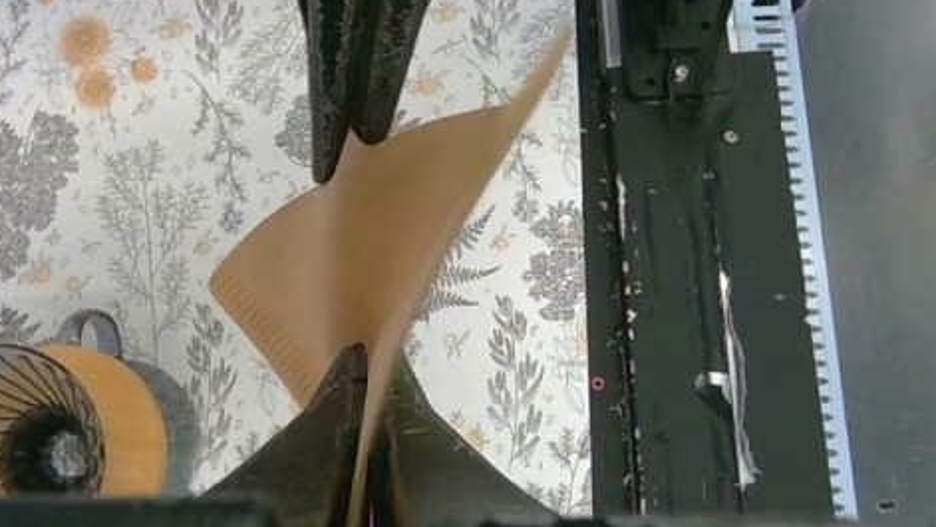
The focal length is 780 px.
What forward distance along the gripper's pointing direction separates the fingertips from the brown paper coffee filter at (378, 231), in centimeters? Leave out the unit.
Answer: 1.0
